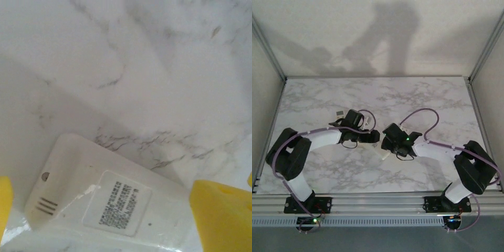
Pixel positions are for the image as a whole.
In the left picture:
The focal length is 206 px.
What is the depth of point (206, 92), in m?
0.179
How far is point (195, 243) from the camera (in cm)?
18.9
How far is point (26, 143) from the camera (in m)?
0.109
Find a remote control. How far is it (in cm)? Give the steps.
Position in the image: (105, 199)
Edges: (95, 242), (134, 163)
Apparent span = sqrt((134 - 95)^2 + (242 - 163)^2) = 88 px
Real span ≈ 5.1 cm
Distance = focal length * real span / apparent span = 206 * 5.1 / 88 = 11.9 cm
